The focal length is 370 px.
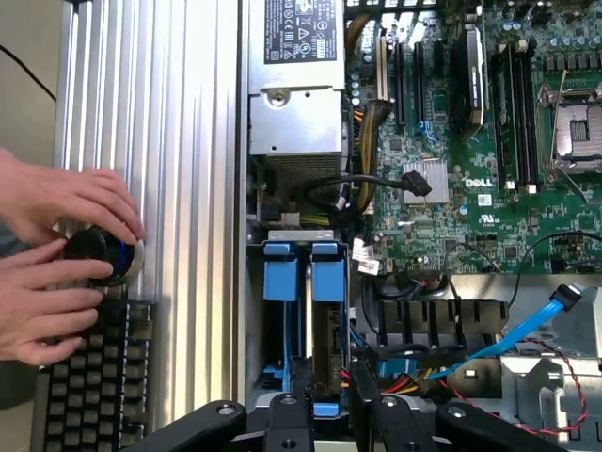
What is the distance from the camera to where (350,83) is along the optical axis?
39.7cm

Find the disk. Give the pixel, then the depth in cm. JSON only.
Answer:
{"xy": [327, 282], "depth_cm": 24.9}

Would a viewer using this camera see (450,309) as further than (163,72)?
No

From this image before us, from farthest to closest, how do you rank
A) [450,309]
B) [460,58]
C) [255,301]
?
[460,58] > [450,309] > [255,301]

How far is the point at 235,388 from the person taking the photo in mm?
239

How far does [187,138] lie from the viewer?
1.450ft

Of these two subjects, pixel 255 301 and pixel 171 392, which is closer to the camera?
pixel 255 301

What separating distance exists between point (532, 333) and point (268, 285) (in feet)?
0.97

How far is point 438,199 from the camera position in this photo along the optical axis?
37.2cm

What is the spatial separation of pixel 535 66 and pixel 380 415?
1.415ft

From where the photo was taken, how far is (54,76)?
556 mm

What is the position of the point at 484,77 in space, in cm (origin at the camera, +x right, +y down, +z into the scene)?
(16.0, -13.3, 31.9)

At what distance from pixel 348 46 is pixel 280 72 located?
128mm

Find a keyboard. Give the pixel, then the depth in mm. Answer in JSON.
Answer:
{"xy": [85, 385], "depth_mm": 387}

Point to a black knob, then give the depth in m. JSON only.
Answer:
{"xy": [102, 255], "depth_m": 0.376}

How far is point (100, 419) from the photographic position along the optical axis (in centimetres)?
38.1

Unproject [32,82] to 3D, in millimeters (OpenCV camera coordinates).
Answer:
(-418, -231, 571)

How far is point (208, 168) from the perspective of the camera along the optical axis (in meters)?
0.43

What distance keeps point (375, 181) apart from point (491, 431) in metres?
0.23

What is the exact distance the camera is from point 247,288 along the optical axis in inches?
9.81
